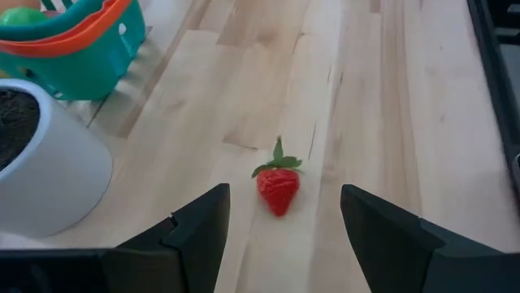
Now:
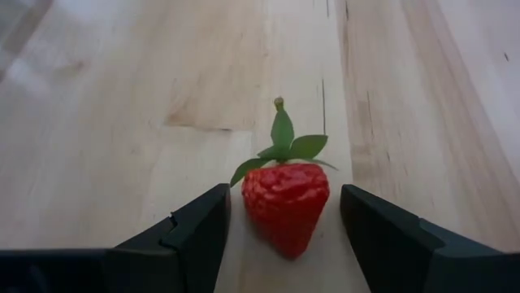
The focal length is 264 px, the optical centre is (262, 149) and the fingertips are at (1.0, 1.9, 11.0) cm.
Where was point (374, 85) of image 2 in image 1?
[347, 129]
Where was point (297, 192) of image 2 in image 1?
[279, 182]
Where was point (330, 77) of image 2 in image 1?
[320, 122]
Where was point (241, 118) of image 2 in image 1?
[263, 142]
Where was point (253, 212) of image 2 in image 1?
[259, 189]
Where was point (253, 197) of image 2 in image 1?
[260, 182]
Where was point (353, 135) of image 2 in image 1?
[326, 158]
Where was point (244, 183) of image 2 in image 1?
[258, 176]
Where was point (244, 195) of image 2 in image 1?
[257, 181]
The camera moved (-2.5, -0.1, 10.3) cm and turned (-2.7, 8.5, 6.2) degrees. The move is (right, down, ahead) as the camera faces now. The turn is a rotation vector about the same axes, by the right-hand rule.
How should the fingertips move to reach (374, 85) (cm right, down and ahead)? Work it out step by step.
In image 1: (347, 129)
Lens distortion: small
With the camera's turn undone = (347, 129) rotated by (2.7, -8.5, -6.2) degrees = (303, 111)
Parallax in x = 303 − 374 = -71 px
Pixels from centre = 303 − 262 = 41 px
Depth = (focal length × move right − pixels from centre × move ahead) / parallax = (264 × (-2.5) − 41 × 10.3) / (-71) = (-660 − 422.3) / (-71) = -1082.3 / (-71) = 15.2 cm
Right of the camera = (x − centre x) × depth / focal length = (374 − 262) × 15.2 / 264 = 6.4 cm
Down from the camera = (y − centre y) × depth / focal length = (85 − 149) × 15.2 / 264 = -3.7 cm
Offset = (right, down, depth) − fingertips = (6.4, -3.7, 15.2) − (1.0, 1.9, 11.0) = (5.4, -5.6, 4.2) cm
Between the fingers? no
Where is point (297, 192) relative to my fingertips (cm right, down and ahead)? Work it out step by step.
In image 1: (279, 182)
Lens distortion: small
With the camera's turn undone = (279, 182) rotated by (2.7, -8.5, -6.2) degrees = (243, 170)
Parallax in x = 243 − 297 = -54 px
Pixels from centre = 243 − 262 = -19 px
Depth = (focal length × move right − pixels from centre × move ahead) / parallax = (264 × (-2.5) − (-19) × 10.3) / (-54) = (-660 − (-195.7)) / (-54) = -464.3 / (-54) = 8.6 cm
Right of the camera = (x − centre x) × depth / focal length = (297 − 262) × 8.6 / 264 = 1.1 cm
Down from the camera = (y − centre y) × depth / focal length = (192 − 149) × 8.6 / 264 = 1.4 cm
Offset = (right, down, depth) − fingertips = (1.1, 1.4, 8.6) − (1.0, 1.9, 11.0) = (0.1, -0.5, -2.4) cm
Between the fingers? maybe
